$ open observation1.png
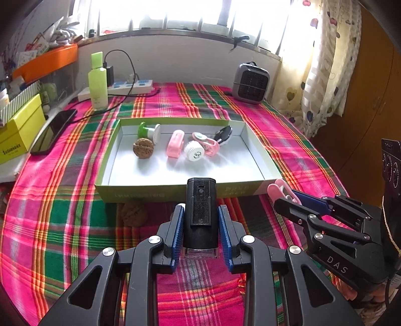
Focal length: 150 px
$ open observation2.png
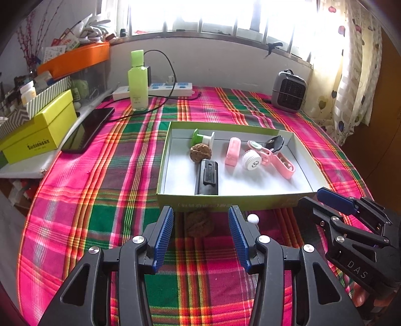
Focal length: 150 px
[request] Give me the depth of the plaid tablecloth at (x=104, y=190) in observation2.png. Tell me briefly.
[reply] 7.3 in, roughly.
